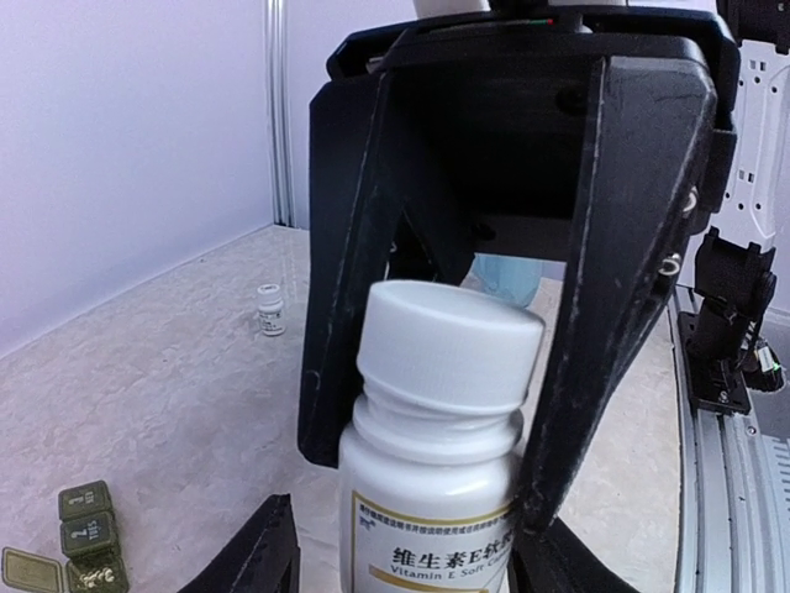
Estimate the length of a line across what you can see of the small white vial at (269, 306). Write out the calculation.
Actual size ~ 5.5 cm
Edges: (269, 284), (271, 335)
Size in the image = sqrt((271 - 269)**2 + (335 - 284)**2) = 51 px
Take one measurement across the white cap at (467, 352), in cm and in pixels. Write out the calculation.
Actual size ~ 2.5 cm
Edges: (364, 327), (532, 369)
Size in the image = sqrt((532 - 364)**2 + (369 - 327)**2) = 173 px
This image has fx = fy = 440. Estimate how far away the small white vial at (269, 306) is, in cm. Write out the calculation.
Depth = focal length * actual size / size in the image = 440 * 5.5 / 51 = 47.5 cm
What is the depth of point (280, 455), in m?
0.31
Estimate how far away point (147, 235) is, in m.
0.61
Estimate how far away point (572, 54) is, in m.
0.06
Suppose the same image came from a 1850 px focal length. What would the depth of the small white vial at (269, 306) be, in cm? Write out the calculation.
Depth = focal length * actual size / size in the image = 1850 * 5.5 / 51 = 199.5 cm
